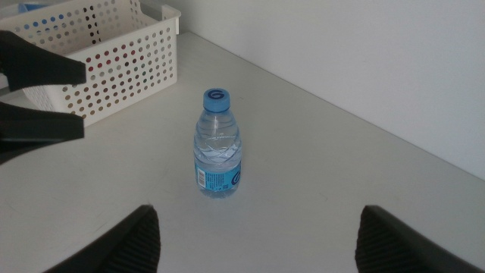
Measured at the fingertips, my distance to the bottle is 30 cm.
